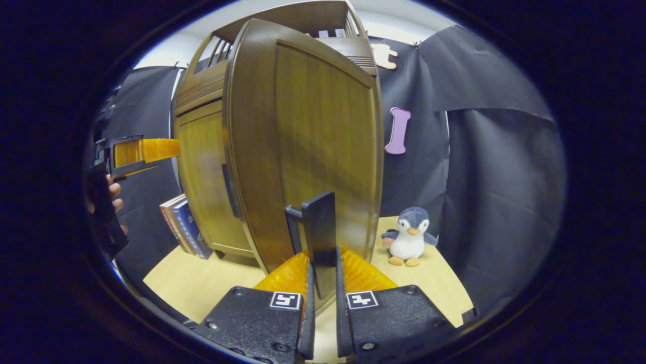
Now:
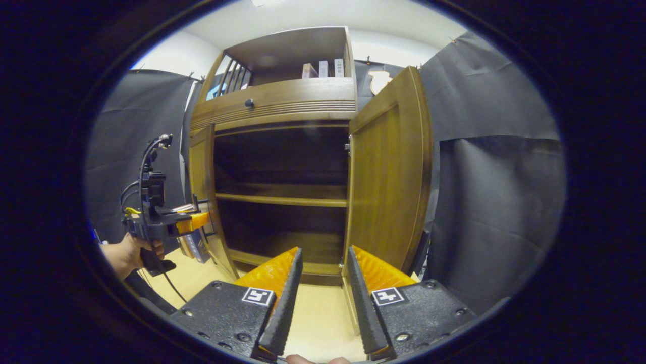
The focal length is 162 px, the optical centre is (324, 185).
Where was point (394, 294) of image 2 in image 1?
on the gripper
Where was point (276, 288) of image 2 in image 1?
on the gripper
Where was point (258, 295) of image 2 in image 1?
on the gripper
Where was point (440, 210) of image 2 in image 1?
[452, 182]
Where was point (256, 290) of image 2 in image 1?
on the gripper
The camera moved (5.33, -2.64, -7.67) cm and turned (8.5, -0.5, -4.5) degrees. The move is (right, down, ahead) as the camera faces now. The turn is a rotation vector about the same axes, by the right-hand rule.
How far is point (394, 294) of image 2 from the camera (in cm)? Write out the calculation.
In image 1: it moves with the camera, so can't triangulate
Depth by eye ≈ 6.1 cm
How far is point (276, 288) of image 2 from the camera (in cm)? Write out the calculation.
In image 1: it moves with the camera, so can't triangulate
Depth by eye ≈ 7.7 cm
